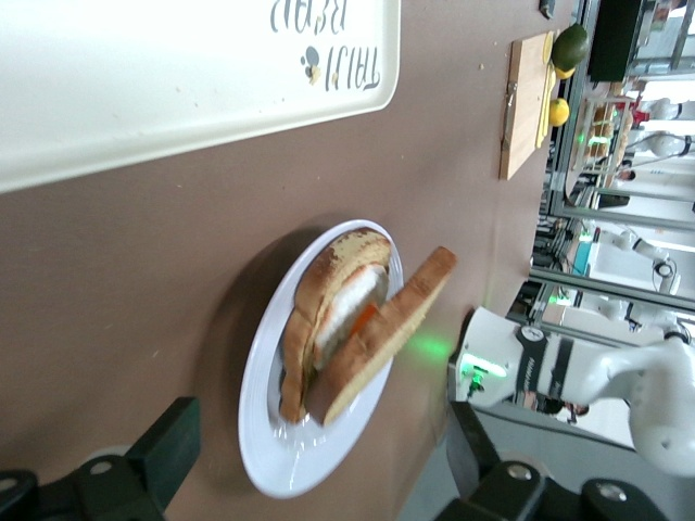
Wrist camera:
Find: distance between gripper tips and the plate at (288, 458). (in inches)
Around 7.1 inches

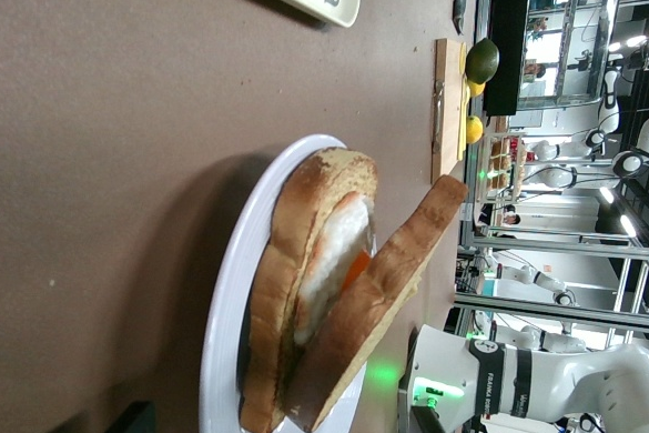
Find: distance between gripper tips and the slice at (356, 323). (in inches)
Around 2.0 inches

